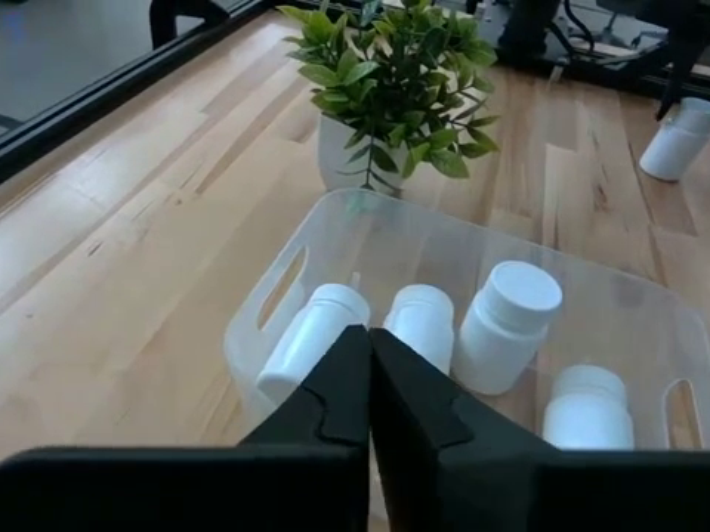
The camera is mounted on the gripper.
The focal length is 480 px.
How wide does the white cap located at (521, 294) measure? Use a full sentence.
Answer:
The real-world width of the white cap located at (521, 294) is close to 3.6 cm.
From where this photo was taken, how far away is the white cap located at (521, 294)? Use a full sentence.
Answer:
The camera is separated from the white cap located at (521, 294) by 23.9 cm.
